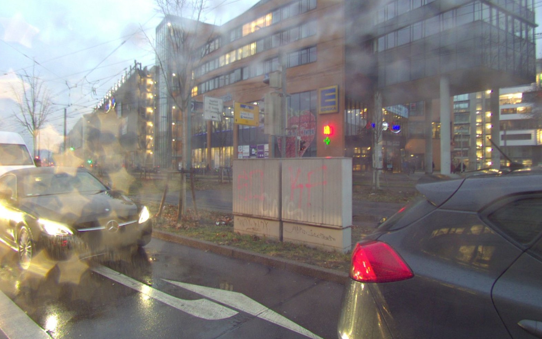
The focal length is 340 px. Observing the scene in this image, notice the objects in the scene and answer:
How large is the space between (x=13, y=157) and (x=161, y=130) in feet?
188

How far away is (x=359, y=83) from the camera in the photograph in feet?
135

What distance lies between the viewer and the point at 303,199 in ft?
18.9

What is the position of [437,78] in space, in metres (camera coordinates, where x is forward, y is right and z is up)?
(34.79, 16.25, 8.71)

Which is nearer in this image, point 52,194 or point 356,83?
point 52,194

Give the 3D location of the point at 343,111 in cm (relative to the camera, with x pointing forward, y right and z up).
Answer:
(3937, 808, 635)

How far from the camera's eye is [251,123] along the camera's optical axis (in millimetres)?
34154

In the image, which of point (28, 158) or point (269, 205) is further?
point (28, 158)

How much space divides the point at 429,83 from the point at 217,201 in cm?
3062

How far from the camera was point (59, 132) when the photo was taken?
46.0 m

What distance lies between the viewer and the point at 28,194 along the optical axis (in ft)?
19.6

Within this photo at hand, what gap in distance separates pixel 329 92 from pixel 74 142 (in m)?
35.9

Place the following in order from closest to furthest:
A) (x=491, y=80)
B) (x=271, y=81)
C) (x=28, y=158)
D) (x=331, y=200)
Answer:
(x=331, y=200)
(x=271, y=81)
(x=28, y=158)
(x=491, y=80)

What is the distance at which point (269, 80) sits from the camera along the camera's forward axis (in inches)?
359

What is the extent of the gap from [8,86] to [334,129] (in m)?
31.6

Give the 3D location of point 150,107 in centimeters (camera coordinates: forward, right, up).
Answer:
(7647, -2761, 1382)

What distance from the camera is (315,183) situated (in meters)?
5.62

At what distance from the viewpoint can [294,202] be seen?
5.88 metres

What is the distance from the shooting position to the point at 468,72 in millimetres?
32852

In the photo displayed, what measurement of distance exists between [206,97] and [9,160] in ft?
66.2

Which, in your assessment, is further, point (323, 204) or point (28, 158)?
point (28, 158)

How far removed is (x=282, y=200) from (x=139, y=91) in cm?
7718

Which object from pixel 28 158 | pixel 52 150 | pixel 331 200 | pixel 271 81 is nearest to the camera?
pixel 331 200
